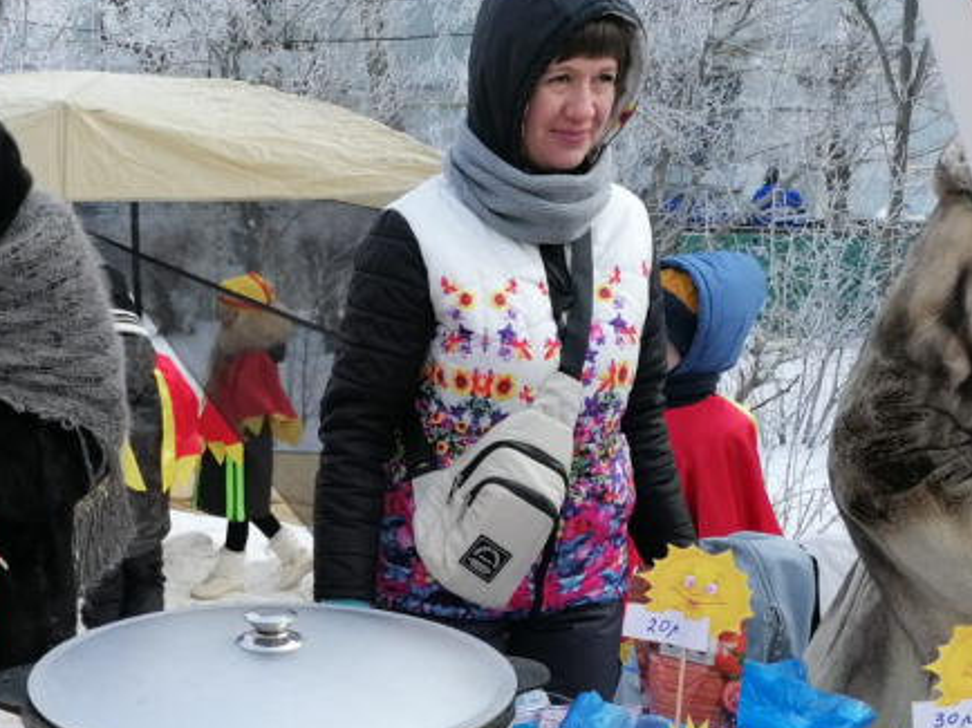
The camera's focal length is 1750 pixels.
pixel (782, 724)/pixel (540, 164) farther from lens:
pixel (540, 164)
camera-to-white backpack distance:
1.8 metres
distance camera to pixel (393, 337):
1.9 metres
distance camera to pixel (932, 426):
1.8 metres
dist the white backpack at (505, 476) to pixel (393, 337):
0.2 metres
